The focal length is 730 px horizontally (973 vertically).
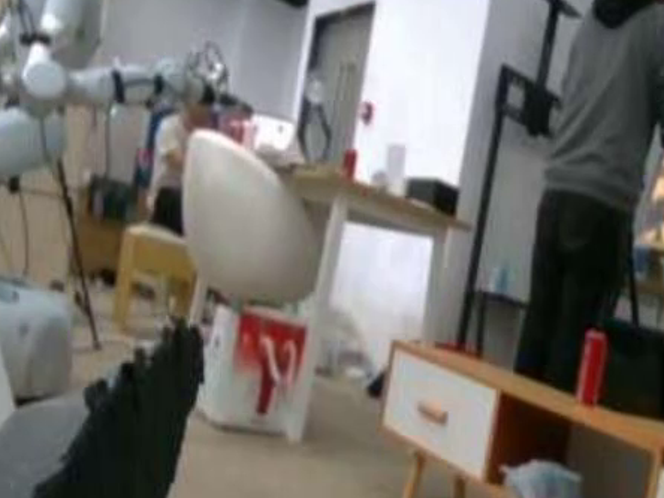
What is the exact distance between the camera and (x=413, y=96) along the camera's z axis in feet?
14.689

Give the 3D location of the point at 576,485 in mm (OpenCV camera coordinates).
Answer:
(590, 422, 1644)

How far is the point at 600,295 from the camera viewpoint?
2364 mm

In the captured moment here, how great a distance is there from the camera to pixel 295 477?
2179mm

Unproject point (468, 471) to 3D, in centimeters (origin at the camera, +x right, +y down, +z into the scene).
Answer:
(35.5, 42.5, 179.3)

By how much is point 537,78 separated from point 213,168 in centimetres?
211.0

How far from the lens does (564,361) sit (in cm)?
233.8

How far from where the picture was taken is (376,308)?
427.4 cm

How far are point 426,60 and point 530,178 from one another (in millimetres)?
820

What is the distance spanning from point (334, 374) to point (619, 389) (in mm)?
2513

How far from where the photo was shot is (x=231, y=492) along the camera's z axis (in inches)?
74.70

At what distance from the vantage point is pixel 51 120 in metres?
2.180

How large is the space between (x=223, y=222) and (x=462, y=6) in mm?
1956

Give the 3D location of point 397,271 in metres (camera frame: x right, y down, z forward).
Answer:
(0.394, 0.096, 4.138)

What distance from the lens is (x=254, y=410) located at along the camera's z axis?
2.509m

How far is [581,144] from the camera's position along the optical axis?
247.7 cm
